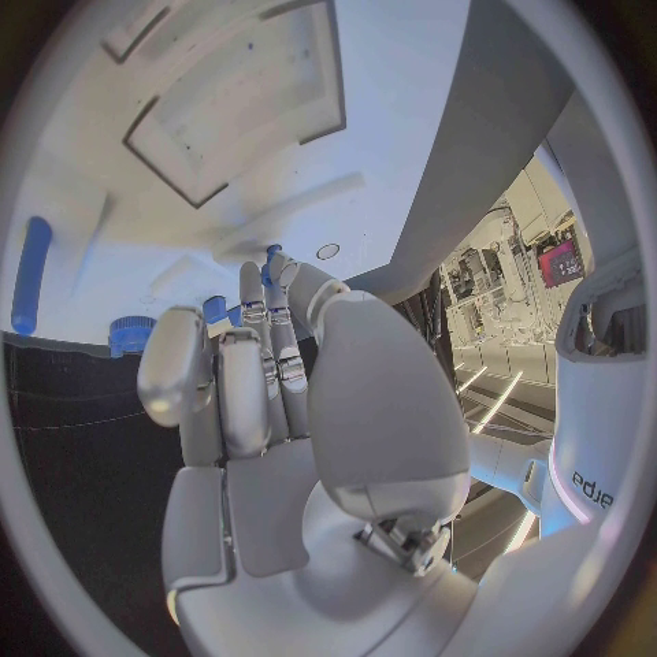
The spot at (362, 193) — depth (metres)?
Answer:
approximately 0.111 m
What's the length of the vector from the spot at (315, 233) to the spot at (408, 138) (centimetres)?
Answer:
approximately 8.4 cm
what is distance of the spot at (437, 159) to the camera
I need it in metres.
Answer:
approximately 0.092 m
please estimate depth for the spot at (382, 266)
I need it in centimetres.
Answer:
approximately 25.5 cm
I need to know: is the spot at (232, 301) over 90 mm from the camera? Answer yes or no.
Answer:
yes
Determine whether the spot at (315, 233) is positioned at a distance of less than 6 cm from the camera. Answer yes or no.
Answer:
no
